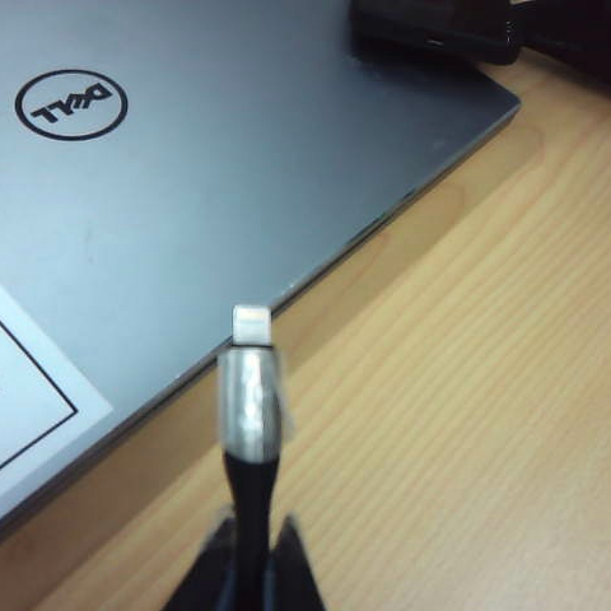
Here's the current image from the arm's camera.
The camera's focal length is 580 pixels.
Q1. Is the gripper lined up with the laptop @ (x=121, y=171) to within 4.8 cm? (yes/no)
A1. no

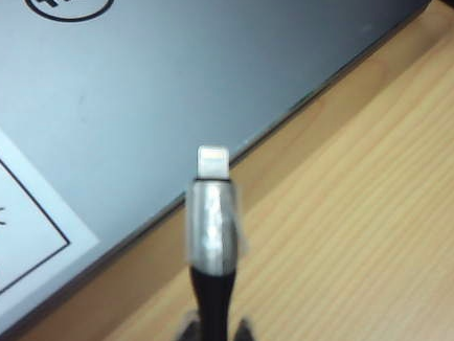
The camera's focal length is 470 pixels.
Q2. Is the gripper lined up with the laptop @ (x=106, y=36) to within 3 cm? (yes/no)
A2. no

